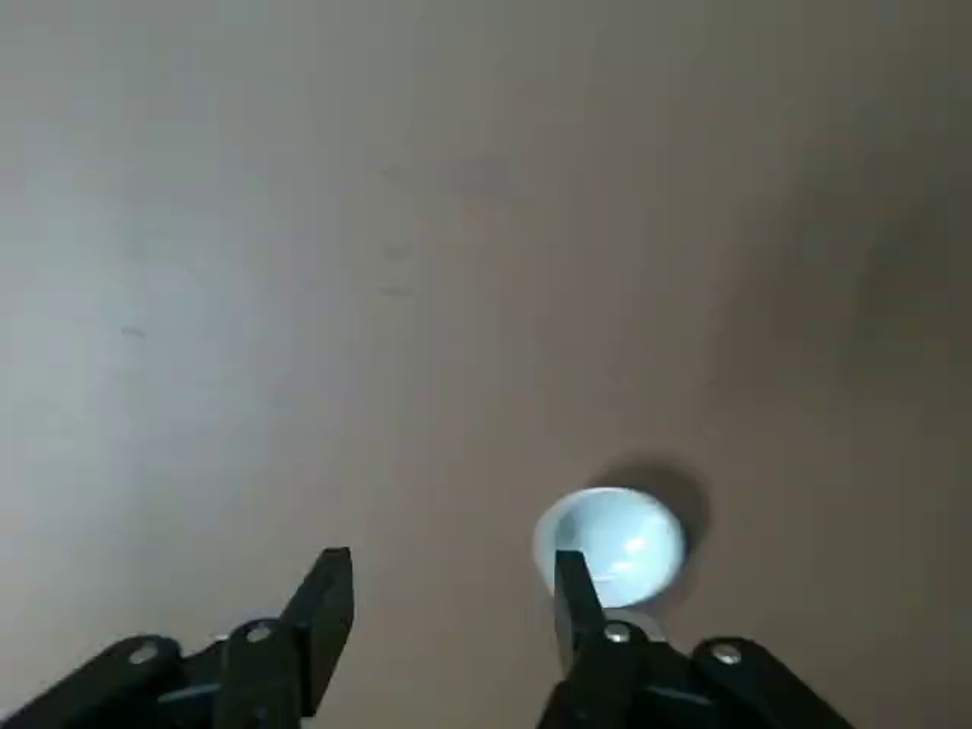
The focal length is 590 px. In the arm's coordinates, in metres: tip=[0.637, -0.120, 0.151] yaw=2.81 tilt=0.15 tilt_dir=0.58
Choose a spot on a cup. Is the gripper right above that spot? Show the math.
Cup: pixel (611, 549)
Going straight down, the gripper lands at: (497, 409)
Error right in the picture ~ 0.058 m
Error up in the picture ~ -0.072 m
Picture right, in the arm's axes = (cos(yaw), sin(yaw)) = (cos(2.81), sin(2.81)) = (-0.946, 0.326)
Picture up, in the arm's axes = (-sin(yaw), cos(yaw)) = (-0.326, -0.946)
Move = error right * picture right + error up * picture up = 0.058 * (-0.946, 0.326) + (-0.072) * (-0.326, -0.946) = (-0.031, 0.087) m
Target = tip + move = (0.637, -0.120) + (-0.031, 0.087) = (0.606, -0.033) m
Distance to move = sqrt((-0.031)**2 + 0.087**2) = 0.092 m
Lined up (within 0.02 m)? 0.092 >= 0.02, so no
